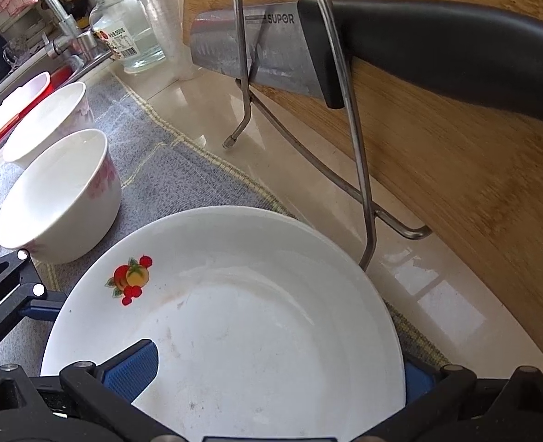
deeper object, pixel (296, 192) vs pixel (261, 67) ... pixel (296, 192)
further back: pixel (43, 120) or pixel (457, 154) ... pixel (43, 120)
pixel (513, 288) or pixel (39, 176) farther away ... pixel (39, 176)
